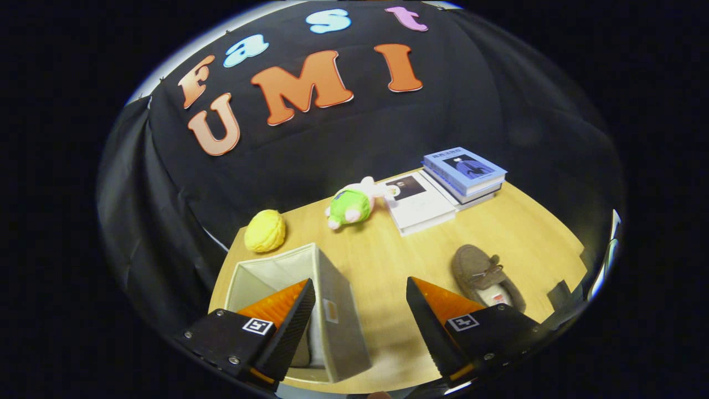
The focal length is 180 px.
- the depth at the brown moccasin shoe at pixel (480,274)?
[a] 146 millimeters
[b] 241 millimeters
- [b] 241 millimeters
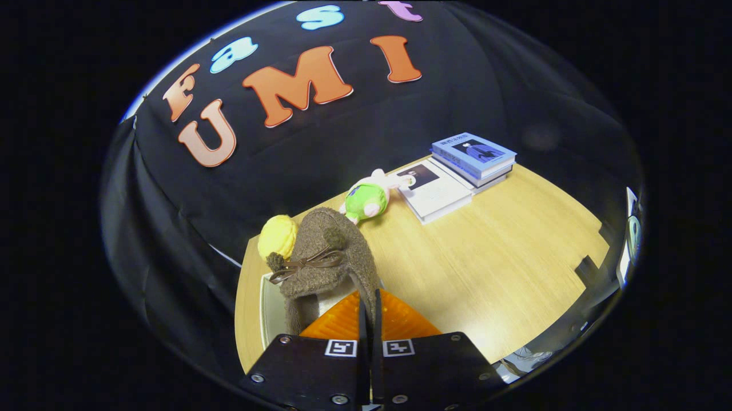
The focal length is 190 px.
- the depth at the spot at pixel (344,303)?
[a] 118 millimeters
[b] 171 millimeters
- [a] 118 millimeters
